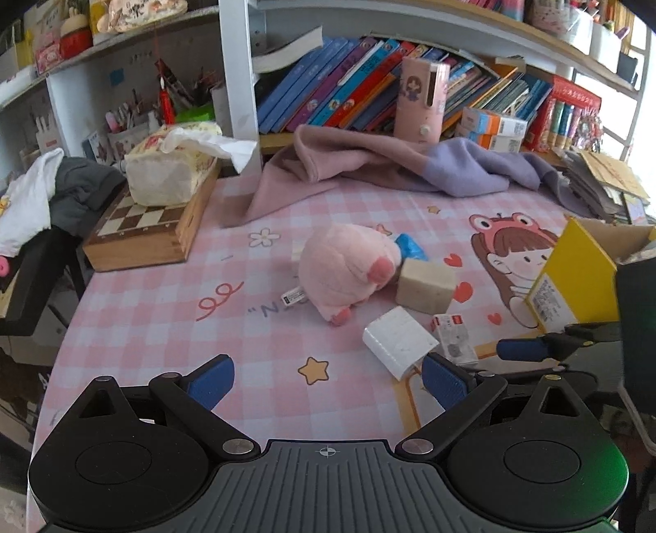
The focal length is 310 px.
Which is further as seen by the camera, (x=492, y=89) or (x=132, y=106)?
(x=132, y=106)

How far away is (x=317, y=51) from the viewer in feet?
1.40

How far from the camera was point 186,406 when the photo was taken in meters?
0.07

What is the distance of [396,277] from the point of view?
0.963 feet

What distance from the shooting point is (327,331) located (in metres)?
0.28

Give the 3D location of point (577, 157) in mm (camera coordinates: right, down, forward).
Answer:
(542, -275, 463)

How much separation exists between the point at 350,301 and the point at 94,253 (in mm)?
328

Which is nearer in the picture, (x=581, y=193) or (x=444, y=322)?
(x=444, y=322)

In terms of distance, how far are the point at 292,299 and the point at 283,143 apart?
13.50 inches

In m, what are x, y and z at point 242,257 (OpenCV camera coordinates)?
(-0.102, -0.029, 0.347)

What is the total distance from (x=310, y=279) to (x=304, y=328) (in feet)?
0.17

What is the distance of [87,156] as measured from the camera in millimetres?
488

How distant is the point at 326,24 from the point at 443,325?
66.2 cm

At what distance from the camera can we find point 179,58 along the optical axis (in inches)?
20.27

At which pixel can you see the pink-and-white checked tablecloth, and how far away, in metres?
(172, 311), 0.290 metres

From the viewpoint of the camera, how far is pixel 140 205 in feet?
1.14

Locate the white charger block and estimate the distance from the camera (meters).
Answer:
[395, 342], 0.241 meters

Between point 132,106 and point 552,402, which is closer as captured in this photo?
point 552,402

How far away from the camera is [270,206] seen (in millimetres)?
398
